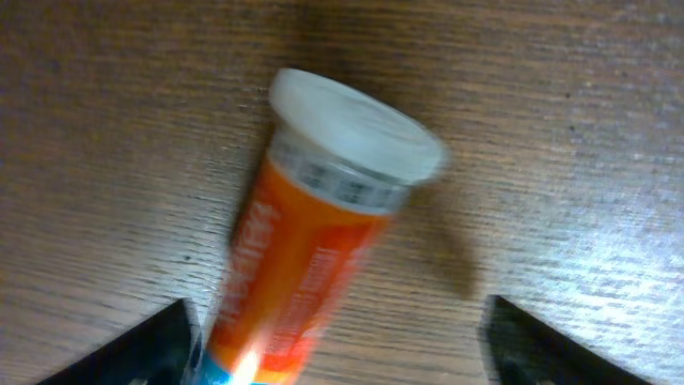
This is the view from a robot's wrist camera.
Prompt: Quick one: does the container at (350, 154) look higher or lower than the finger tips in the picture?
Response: higher

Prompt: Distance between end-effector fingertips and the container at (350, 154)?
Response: approximately 5.0 centimeters

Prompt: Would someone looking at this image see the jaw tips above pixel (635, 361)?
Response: yes

